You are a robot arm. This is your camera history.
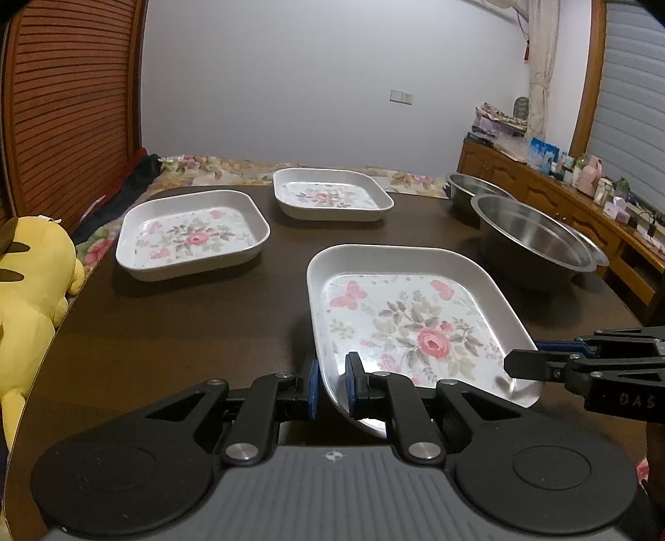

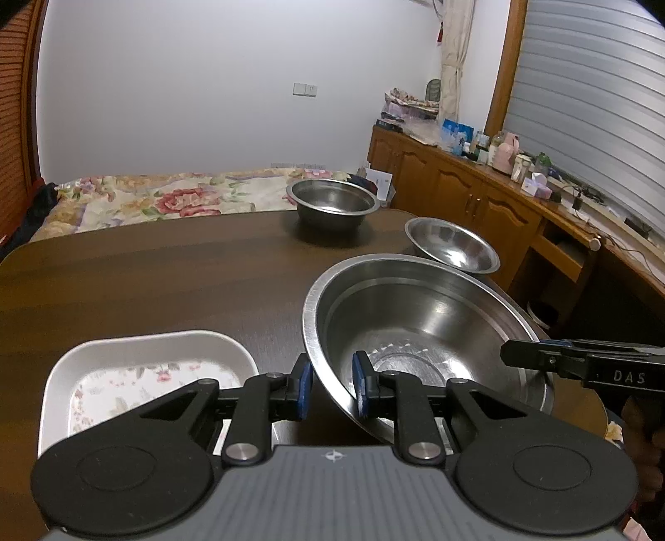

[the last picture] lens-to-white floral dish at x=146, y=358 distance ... 7.2 inches
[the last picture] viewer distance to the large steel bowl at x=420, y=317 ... 9.3 inches
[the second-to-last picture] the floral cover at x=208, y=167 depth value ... 48.3 inches
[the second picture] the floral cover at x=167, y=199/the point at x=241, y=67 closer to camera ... the floral cover at x=167, y=199
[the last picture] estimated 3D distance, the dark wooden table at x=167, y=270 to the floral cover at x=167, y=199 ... 37.2 inches
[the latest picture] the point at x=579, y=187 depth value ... 47.9 inches
